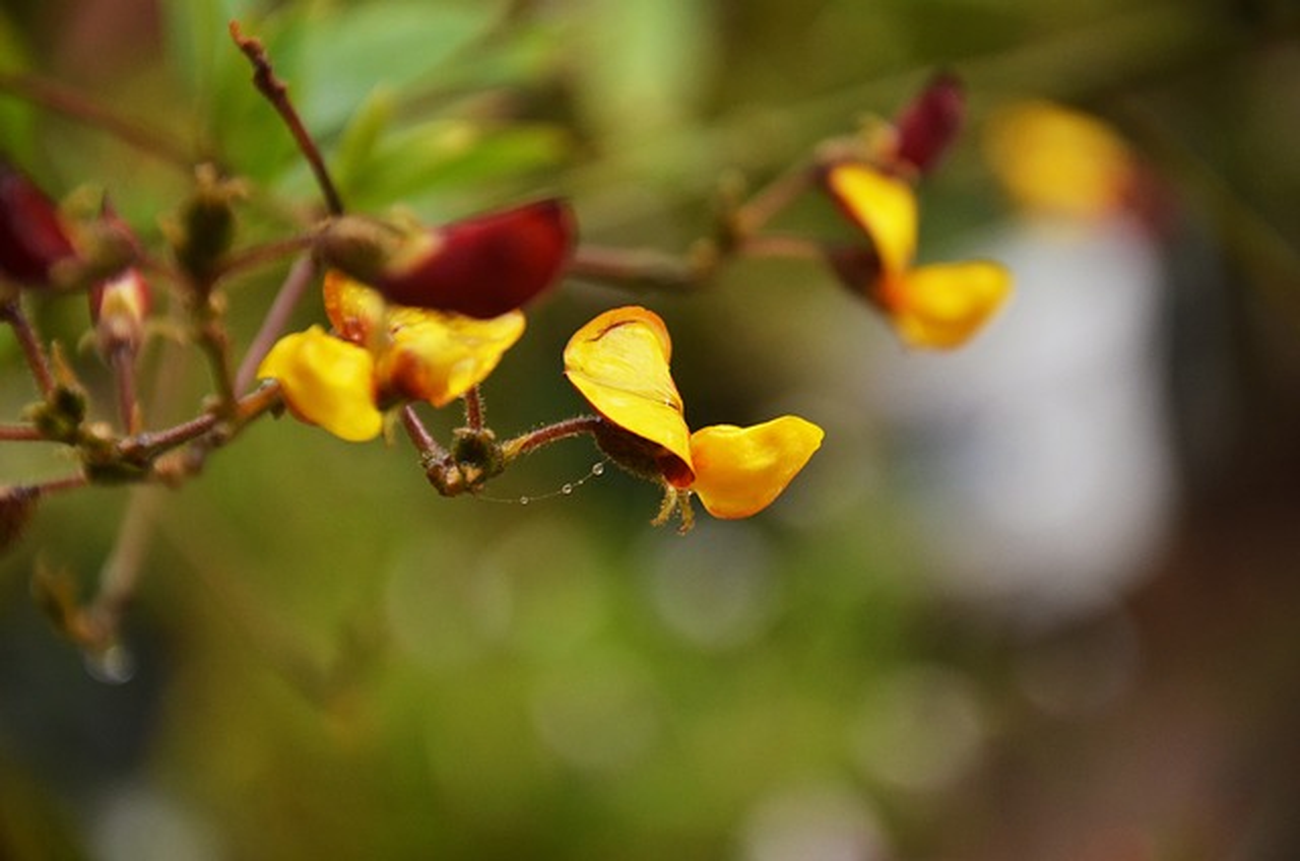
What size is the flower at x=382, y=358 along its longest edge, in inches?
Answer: about 0.6 in
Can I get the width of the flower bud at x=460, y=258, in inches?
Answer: about 0.2 in
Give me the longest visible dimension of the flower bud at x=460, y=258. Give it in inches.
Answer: about 0.5 in
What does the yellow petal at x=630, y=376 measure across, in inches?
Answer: about 0.2 in
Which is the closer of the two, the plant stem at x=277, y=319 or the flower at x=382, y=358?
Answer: the flower
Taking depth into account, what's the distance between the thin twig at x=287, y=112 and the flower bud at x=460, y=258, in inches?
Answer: about 0.9 in
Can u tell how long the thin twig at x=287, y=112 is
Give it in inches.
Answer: about 0.5 in
